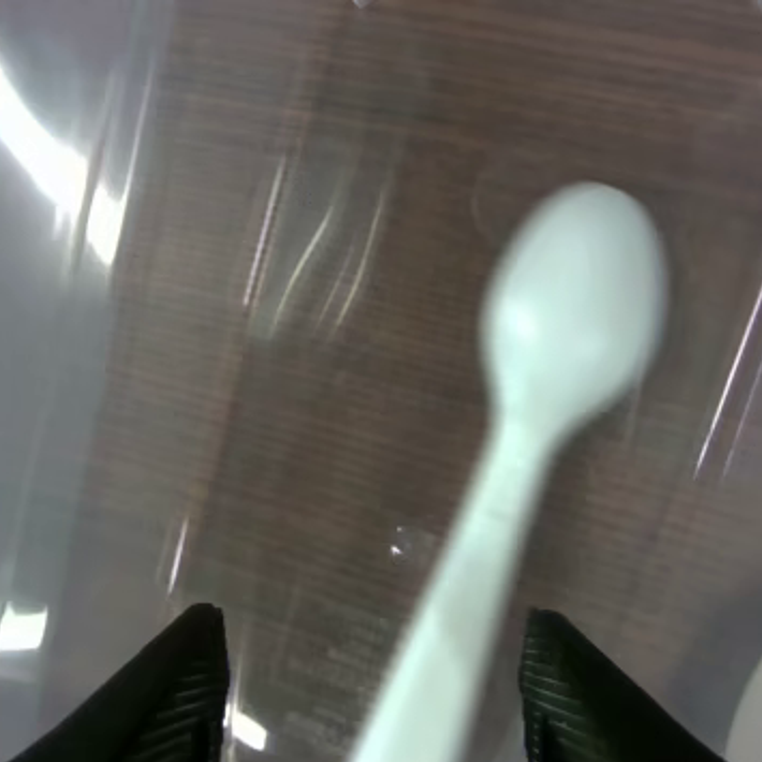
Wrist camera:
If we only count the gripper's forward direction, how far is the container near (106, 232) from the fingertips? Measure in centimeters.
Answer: 10.5 centimetres more.
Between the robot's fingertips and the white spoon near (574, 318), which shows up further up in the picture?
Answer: In the picture, the white spoon near (574, 318) appears further up.
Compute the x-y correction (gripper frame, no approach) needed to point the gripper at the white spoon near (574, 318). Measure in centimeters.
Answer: Correction is 4.5 centimetres to the right and 1.9 centimetres up.
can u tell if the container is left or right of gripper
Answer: Easy: left.
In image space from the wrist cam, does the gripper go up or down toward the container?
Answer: Nudge it up.
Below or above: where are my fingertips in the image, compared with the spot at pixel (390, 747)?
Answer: The fingertips appear above the spot at pixel (390, 747) in the image.
